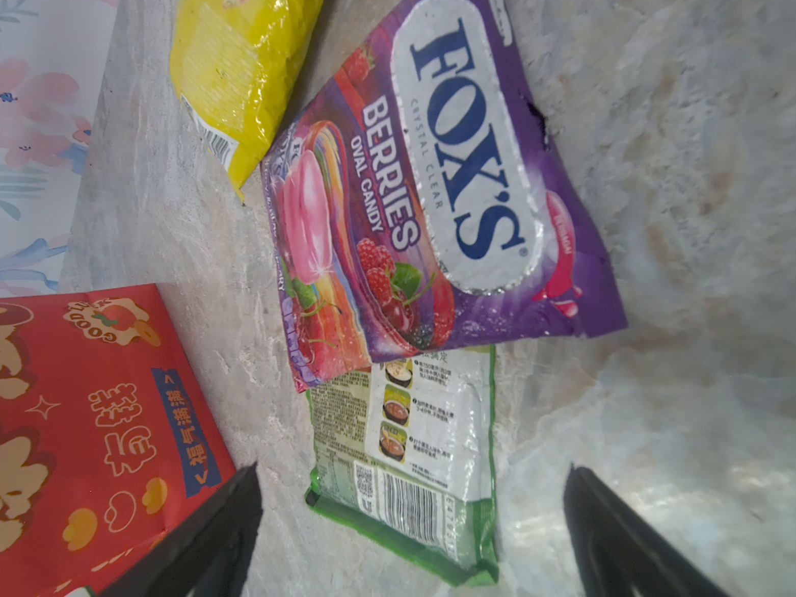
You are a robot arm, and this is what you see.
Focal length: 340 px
If the photo is revealed on screen with a downward wipe, which of the green packet at (404, 466) or the purple packet at (438, 243) shows up first? The purple packet.
The green packet at (404, 466) is not as close as the yellow packet at (241, 26) to which side edge of the photo, right or left? Left.
In standard image coordinates, where y grows downward, which of the yellow packet at (241, 26) or the purple packet at (438, 243) has the larger y value? The purple packet.
In a horizontally flipped copy of this photo, which side of the green packet at (404, 466) would the yellow packet at (241, 26) be on: left or right? Right.
